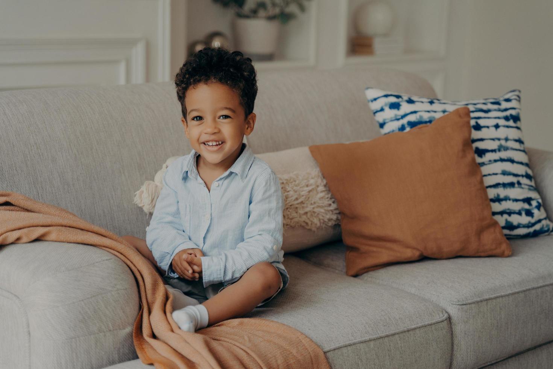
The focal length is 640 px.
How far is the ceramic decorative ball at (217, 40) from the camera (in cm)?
334.2
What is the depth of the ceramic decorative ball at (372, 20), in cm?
391.2
